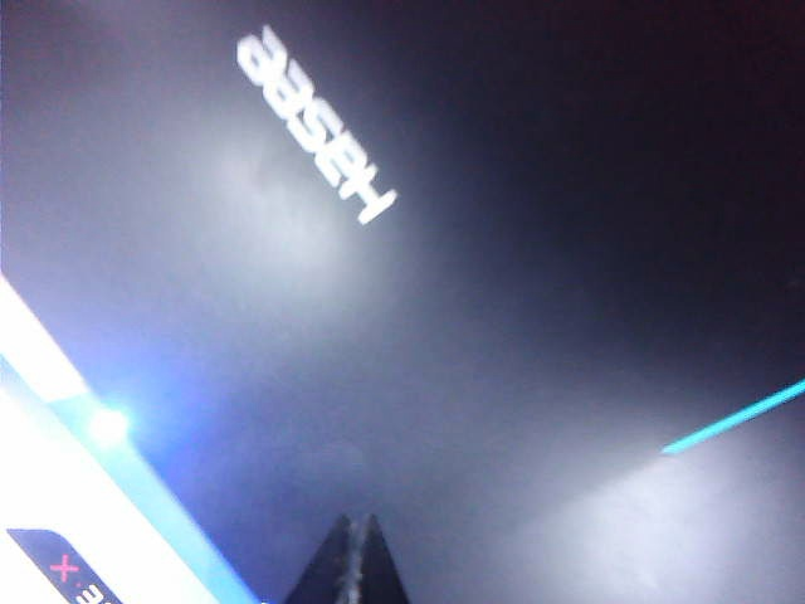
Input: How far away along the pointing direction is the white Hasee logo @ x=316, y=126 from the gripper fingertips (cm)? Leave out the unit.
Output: 14.3
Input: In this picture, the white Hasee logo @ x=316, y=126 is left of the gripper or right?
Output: left
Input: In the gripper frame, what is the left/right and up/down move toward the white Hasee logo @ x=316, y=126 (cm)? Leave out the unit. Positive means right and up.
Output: -2.7, 2.8
